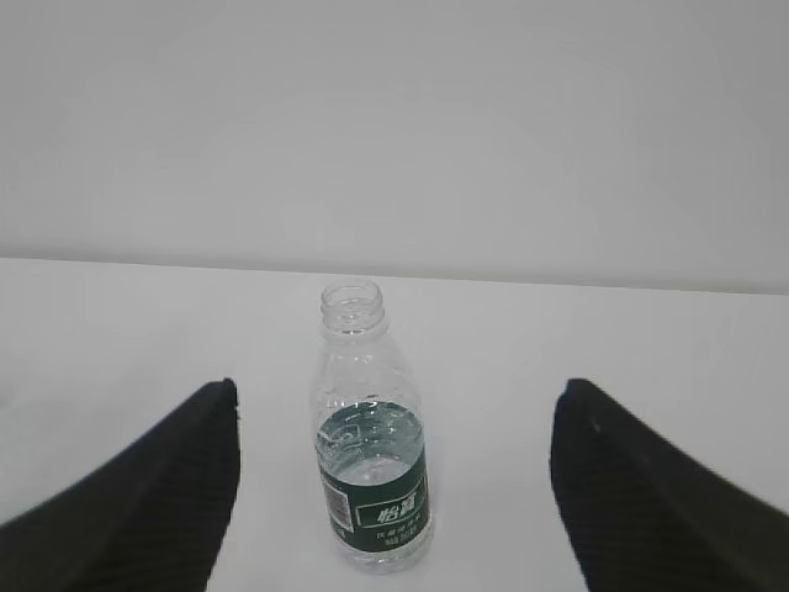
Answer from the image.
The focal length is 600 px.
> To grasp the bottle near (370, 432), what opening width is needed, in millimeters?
I'd put it at 55 millimeters.
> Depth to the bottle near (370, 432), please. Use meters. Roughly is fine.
Depth: 0.30 meters.
